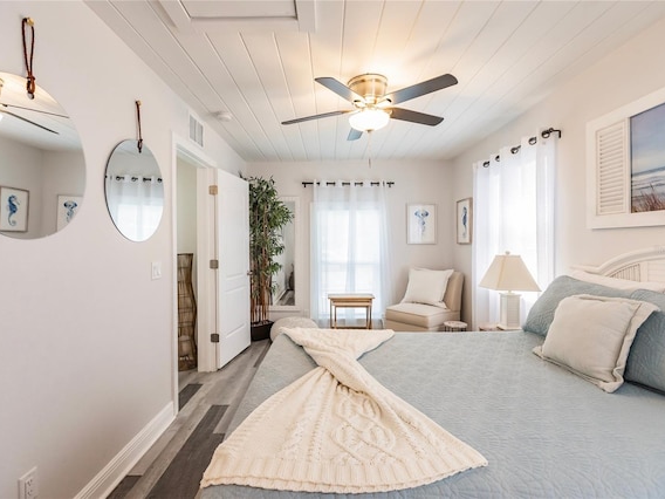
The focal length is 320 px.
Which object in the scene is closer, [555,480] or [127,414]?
[555,480]

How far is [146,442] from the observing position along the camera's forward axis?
2.03 metres

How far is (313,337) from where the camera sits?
6.21 ft

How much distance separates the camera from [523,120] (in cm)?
302

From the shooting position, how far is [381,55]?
2.01 metres

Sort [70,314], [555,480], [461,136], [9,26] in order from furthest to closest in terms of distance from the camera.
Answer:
[461,136] > [70,314] > [9,26] > [555,480]

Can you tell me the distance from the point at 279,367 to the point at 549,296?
1.65 m

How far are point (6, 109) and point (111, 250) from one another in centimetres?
77

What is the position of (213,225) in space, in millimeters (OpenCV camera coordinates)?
(-1244, -251, 3326)

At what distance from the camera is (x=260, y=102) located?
2645 mm

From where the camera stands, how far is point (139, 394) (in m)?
1.98

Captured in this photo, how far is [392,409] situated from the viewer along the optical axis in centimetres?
113

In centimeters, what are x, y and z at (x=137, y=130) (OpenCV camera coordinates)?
(-121, -74, 196)

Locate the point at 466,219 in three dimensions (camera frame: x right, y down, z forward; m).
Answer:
(1.74, -0.39, 4.28)

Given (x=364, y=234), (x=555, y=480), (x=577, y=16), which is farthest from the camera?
(x=364, y=234)

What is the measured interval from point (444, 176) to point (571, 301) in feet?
11.0

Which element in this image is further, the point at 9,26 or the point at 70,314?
the point at 70,314

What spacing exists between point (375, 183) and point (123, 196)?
3.44 metres

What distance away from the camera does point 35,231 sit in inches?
50.0

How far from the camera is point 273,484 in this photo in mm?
818

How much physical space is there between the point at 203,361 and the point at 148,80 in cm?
256

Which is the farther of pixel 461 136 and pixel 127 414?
pixel 461 136

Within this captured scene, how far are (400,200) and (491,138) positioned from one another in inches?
56.8
